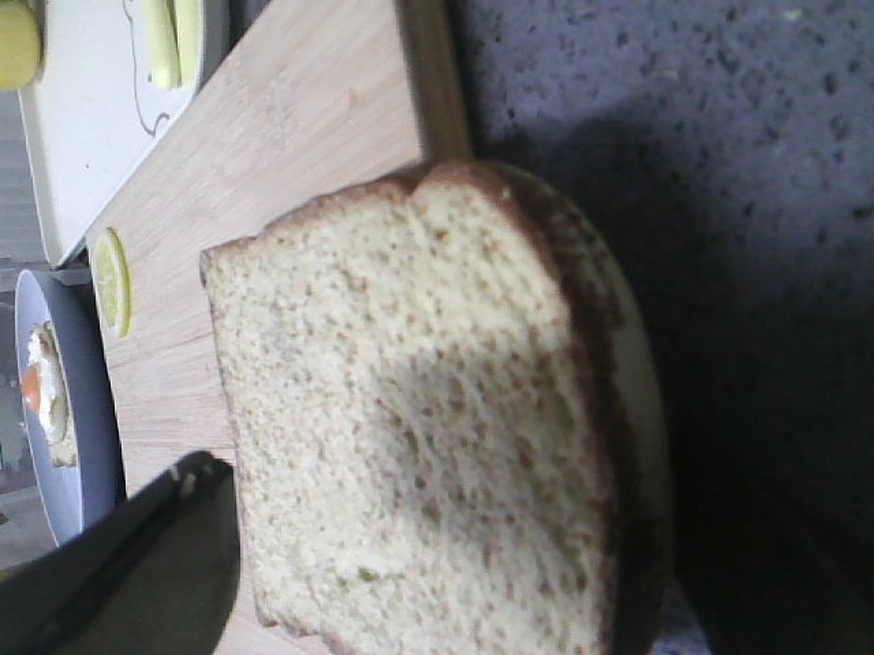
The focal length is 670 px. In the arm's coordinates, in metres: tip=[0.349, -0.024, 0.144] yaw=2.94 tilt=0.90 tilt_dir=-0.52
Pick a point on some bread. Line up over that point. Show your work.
Bread: pixel (426, 410)
Spot straight below the gripper: (475, 487)
Error right in the picture ≈ -0.012 m
Error up in the picture ≈ 0.012 m
Picture right, in the arm's axes = (cos(yaw), sin(yaw)) = (cos(2.94), sin(2.94)) = (-0.980, 0.200)
Picture up, in the arm's axes = (-sin(yaw), cos(yaw)) = (-0.200, -0.980)
Move = error right * picture right + error up * picture up = -0.012 * (-0.980, 0.200) + 0.012 * (-0.200, -0.980) = (0.009, -0.014) m
Goal = tip + move = (0.349, -0.024) + (0.009, -0.014) = (0.358, -0.038) m
Length of the move = sqrt(0.009^2 + (-0.014)^2) = 0.017 m
Already lined up (within 0.02 m)? 0.017 < 0.02, so yes
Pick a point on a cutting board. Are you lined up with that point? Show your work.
Cutting board: pixel (335, 96)
Spot straight below the gripper: (475, 487)
Error right in the picture ≈ -0.069 m
Error up in the picture ≈ 0.082 m
Picture right, in the arm's axes = (cos(yaw), sin(yaw)) = (cos(2.94), sin(2.94)) = (-0.980, 0.200)
Picture up, in the arm's axes = (-sin(yaw), cos(yaw)) = (-0.200, -0.980)
Move = error right * picture right + error up * picture up = -0.069 * (-0.980, 0.200) + 0.082 * (-0.200, -0.980) = (0.051, -0.094) m
Goal = tip + move = (0.349, -0.024) + (0.051, -0.094) = (0.400, -0.118) m
Length of the move = sqrt(0.051^2 + (-0.094)^2) = 0.107 m
Lined up (within 0.02 m)? 0.107 >= 0.02, so no
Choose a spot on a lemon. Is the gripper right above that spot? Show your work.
Lemon: pixel (107, 253)
Spot straight below the gripper: (475, 487)
Error right in the picture ≈ -0.302 m
Error up in the picture ≈ 0.041 m
Picture right, in the arm's axes = (cos(yaw), sin(yaw)) = (cos(2.94), sin(2.94)) = (-0.980, 0.200)
Picture up, in the arm's axes = (-sin(yaw), cos(yaw)) = (-0.200, -0.980)
Move = error right * picture right + error up * picture up = -0.302 * (-0.980, 0.200) + 0.041 * (-0.200, -0.980) = (0.288, -0.101) m
Goal = tip + move = (0.349, -0.024) + (0.288, -0.101) = (0.637, -0.125) m
Length of the move = sqrt(0.288^2 + (-0.101)^2) = 0.305 m
Lined up (within 0.02 m)? 0.305 >= 0.02, so no
